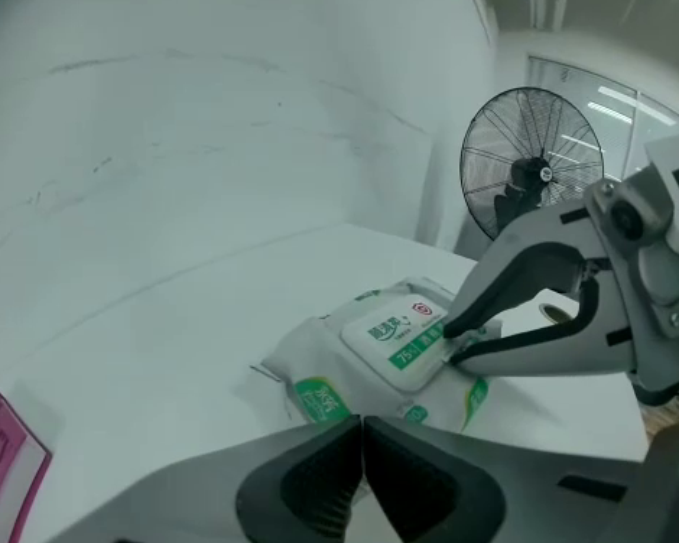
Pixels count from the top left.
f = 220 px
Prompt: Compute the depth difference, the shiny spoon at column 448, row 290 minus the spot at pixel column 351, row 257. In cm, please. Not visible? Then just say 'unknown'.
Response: unknown

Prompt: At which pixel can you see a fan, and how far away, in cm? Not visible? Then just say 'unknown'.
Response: column 530, row 166, 78.8 cm

